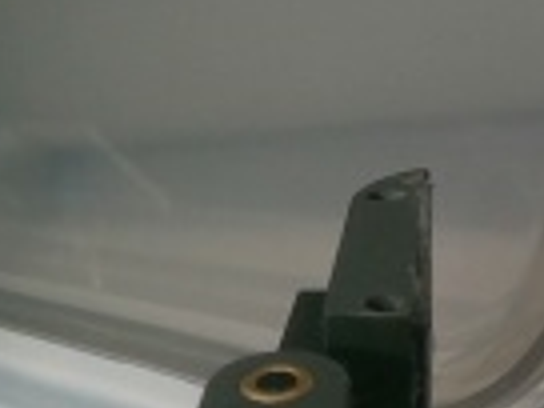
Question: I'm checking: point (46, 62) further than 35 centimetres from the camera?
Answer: No

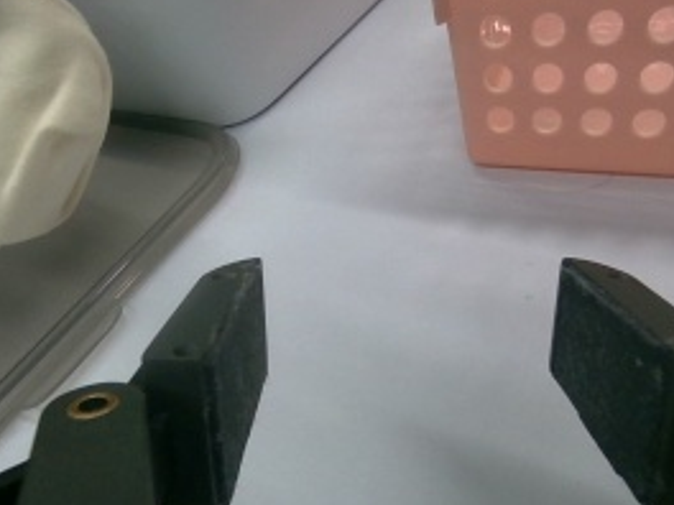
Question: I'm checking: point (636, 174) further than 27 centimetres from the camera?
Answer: No

